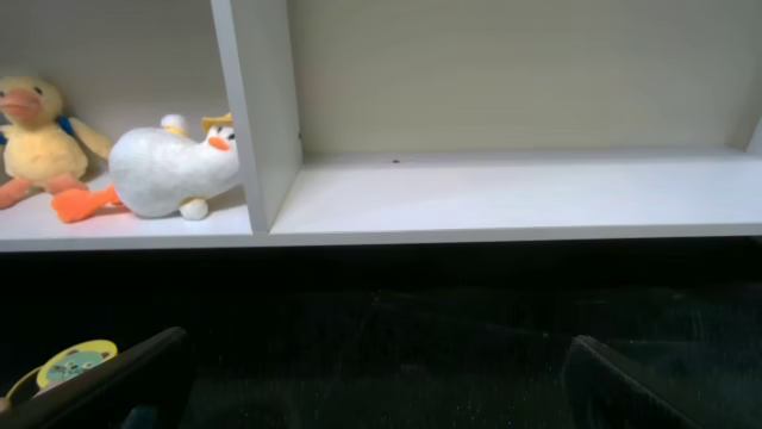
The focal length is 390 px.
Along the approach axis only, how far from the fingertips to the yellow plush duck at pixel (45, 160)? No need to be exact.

0.28 meters

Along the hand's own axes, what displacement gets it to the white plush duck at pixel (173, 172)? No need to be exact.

0.17 meters to the left / 0.04 meters down / 0.22 meters forward

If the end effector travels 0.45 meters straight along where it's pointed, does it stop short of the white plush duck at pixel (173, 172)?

No

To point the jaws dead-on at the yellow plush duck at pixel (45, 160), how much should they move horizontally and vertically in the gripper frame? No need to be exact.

0.33 meters to the left / 0.06 meters down

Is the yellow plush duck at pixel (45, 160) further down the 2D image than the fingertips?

No

